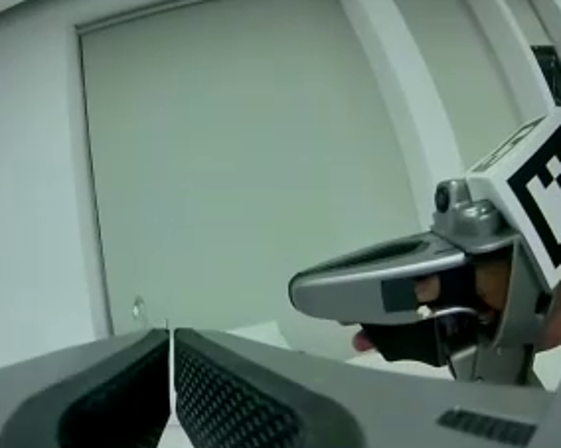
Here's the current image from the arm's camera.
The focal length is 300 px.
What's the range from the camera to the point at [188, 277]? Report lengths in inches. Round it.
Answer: 53
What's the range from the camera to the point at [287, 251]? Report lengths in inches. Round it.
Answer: 57
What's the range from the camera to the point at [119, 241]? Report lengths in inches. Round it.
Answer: 50
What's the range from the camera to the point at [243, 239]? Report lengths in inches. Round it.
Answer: 55
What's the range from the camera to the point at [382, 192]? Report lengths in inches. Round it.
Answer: 61
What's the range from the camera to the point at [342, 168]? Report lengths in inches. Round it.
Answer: 60
